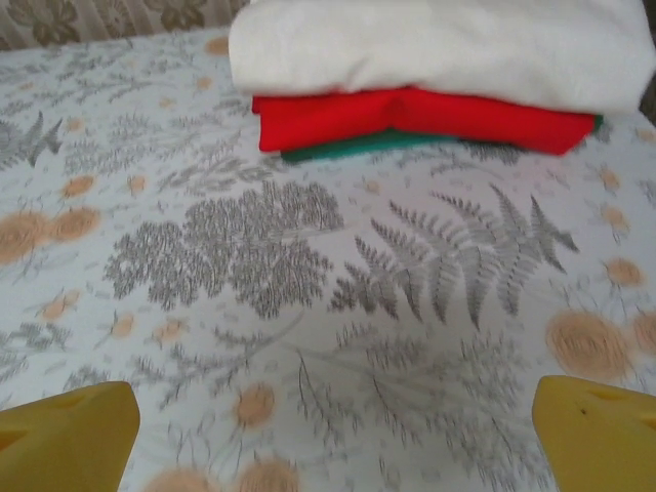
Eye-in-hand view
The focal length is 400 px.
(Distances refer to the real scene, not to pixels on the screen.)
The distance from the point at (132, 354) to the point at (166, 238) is 8 centimeters.
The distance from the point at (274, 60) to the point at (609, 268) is 23 centimeters.
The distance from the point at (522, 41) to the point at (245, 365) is 24 centimeters.
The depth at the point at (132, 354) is 22 centimeters.
